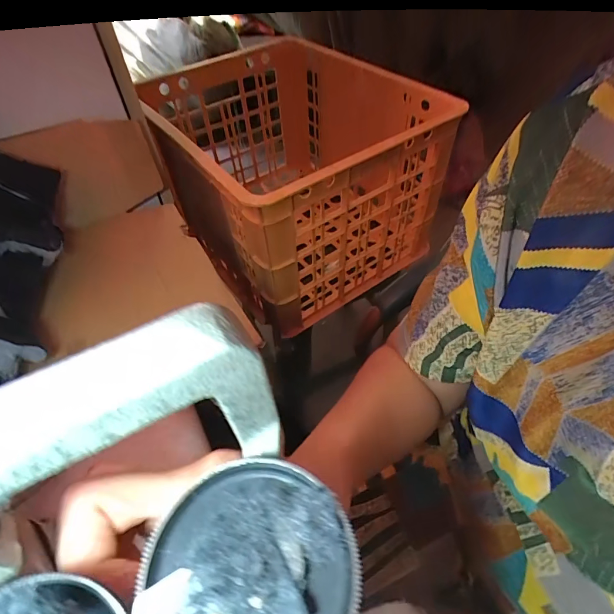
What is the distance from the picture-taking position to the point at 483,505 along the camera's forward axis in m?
0.359

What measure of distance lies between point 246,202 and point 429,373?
266 mm

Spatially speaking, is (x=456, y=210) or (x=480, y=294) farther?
(x=456, y=210)

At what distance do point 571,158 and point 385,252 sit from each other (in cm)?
50.6

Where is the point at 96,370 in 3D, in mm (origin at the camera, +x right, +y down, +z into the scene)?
(-50, 15, 93)

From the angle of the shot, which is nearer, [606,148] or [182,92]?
[606,148]

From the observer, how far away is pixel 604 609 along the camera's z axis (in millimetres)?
268

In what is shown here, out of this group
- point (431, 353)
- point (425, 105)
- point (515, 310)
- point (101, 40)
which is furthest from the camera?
point (425, 105)

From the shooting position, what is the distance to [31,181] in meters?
0.380

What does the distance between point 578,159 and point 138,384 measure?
21.5 cm

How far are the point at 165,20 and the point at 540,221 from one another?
5.340 ft

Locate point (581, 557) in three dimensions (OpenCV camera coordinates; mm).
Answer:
(181, 165, 257)

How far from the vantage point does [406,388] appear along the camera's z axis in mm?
324

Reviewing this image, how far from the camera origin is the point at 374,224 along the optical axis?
0.615 meters

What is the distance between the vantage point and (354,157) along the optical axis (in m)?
0.475

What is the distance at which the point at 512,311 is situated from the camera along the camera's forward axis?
9.28 inches

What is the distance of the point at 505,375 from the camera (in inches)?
10.59

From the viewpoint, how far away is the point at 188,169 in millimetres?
591

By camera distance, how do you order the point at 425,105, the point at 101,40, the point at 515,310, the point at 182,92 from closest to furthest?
the point at 515,310, the point at 101,40, the point at 425,105, the point at 182,92

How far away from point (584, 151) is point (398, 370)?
0.658 feet

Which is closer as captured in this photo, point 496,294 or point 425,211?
point 496,294

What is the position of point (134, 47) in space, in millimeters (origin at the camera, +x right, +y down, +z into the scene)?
(-663, -994, 1498)

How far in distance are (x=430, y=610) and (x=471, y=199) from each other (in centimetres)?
38.0
